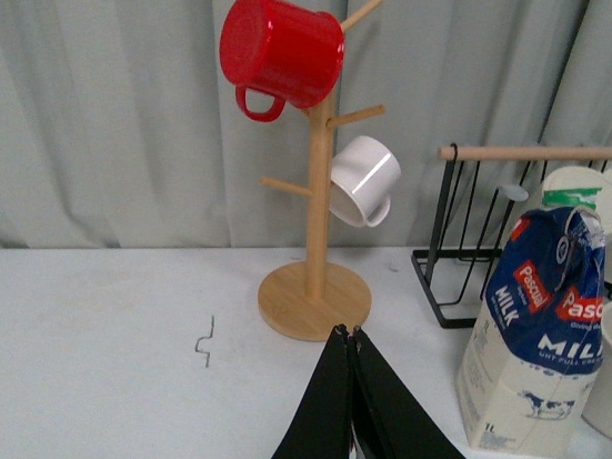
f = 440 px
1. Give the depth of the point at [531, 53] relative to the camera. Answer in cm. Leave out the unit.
44.7
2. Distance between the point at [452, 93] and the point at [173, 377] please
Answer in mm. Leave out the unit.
402
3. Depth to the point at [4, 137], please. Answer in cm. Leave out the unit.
45.6
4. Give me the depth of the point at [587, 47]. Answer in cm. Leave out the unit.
45.1
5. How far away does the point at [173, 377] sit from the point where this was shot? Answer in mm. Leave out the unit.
409
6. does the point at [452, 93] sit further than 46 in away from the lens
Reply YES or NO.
NO.
